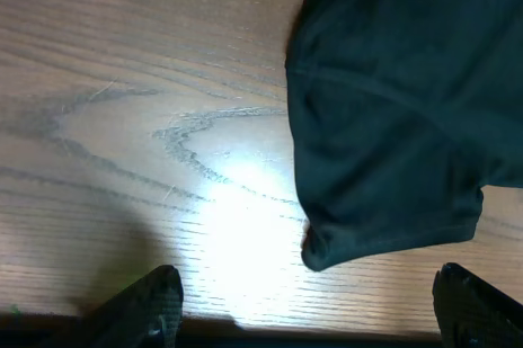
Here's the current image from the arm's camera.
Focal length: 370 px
[request] Does the end effector need a leftward or rightward shift to align with the black fabric at x=478, y=58?
a: left
b: right
[reply] b
[request] Robot, how far forward along the gripper's axis is the black fabric at x=478, y=58 from your fingertips?
a: 12.3 inches
b: 8.4 inches
[reply] b
[request] In the picture from the camera on the wrist, what's the up/down difference between the black fabric at x=478, y=58 and the gripper's direction line?
[reply] up: 0.6 inches
